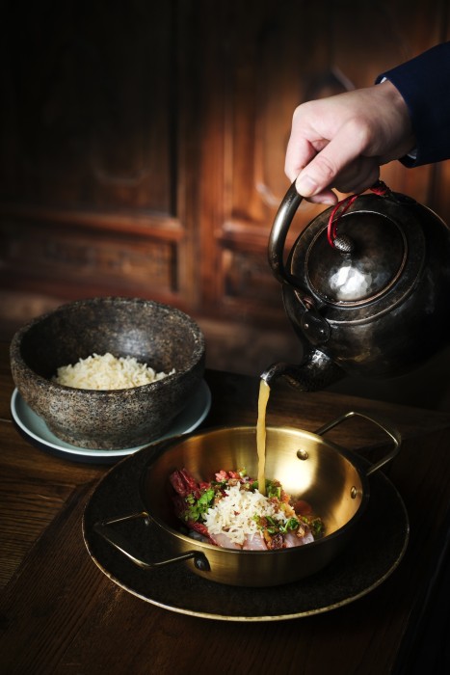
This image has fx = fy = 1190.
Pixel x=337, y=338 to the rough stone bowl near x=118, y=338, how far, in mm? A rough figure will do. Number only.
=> 287
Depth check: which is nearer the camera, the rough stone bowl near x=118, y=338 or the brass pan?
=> brass pan
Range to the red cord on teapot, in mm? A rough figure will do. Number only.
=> 874
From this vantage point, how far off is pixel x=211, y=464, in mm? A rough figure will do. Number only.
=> 893
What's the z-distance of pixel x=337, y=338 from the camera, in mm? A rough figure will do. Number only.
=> 861
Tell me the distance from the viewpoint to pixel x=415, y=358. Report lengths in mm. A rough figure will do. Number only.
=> 872
